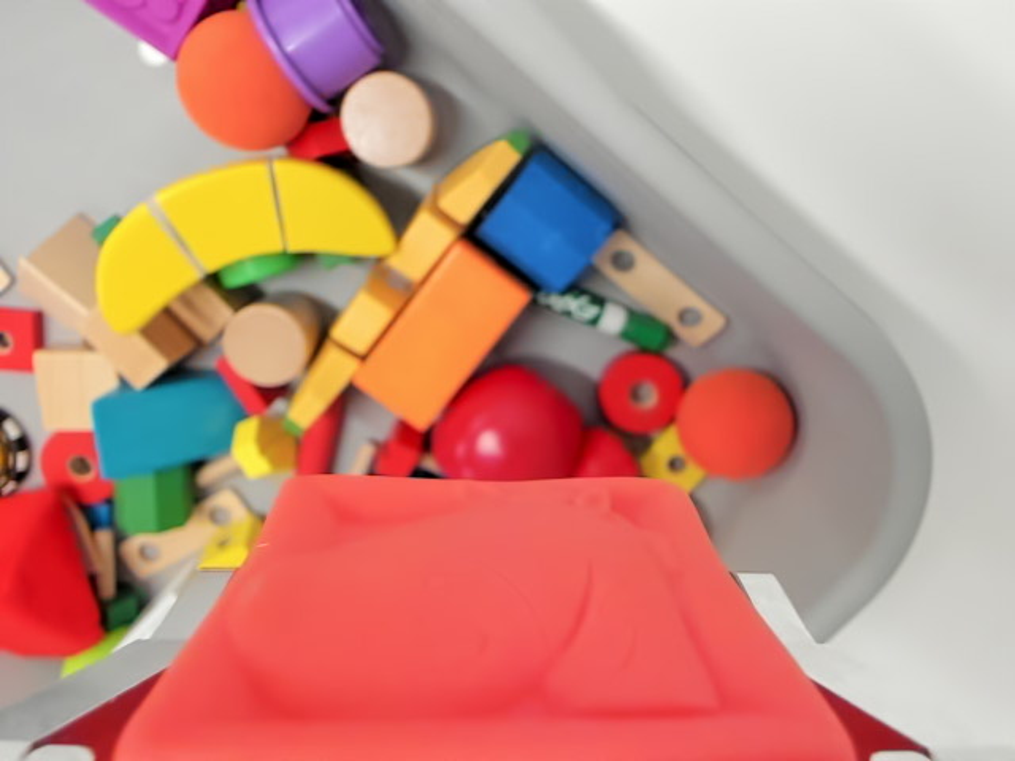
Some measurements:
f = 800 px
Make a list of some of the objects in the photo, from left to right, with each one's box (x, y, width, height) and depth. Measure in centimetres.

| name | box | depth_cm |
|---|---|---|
| blue wooden block | [82, 501, 32, 29] | 47.5 |
| blue wooden block | [92, 371, 154, 108] | 43.6 |
| teal wooden block | [114, 465, 81, 71] | 44.6 |
| orange ball | [176, 11, 135, 140] | 35.5 |
| wooden cylinder | [222, 295, 100, 92] | 41.3 |
| purple plastic cup | [247, 0, 137, 113] | 35.8 |
| orange wooden block | [330, 263, 81, 94] | 40.6 |
| orange wooden block | [354, 241, 177, 189] | 40.2 |
| orange wooden block | [385, 195, 78, 90] | 39.4 |
| red ball | [431, 366, 151, 114] | 40.0 |
| blue wooden block | [476, 149, 144, 143] | 38.7 |
| green marker | [534, 287, 140, 65] | 43.7 |
| red ball | [574, 428, 67, 49] | 43.3 |
| orange ball | [676, 368, 120, 112] | 41.3 |

